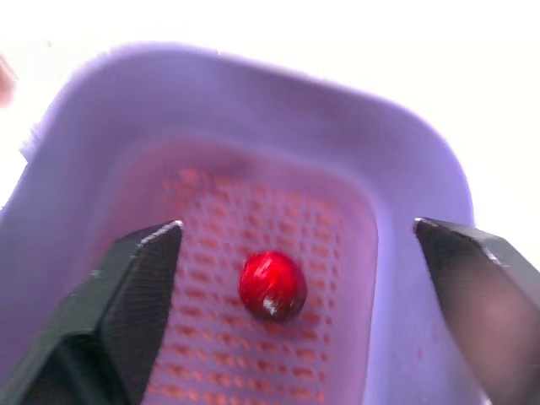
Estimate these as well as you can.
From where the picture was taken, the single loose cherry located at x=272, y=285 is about 142 millimeters away.
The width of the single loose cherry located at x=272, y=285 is 32 millimeters.
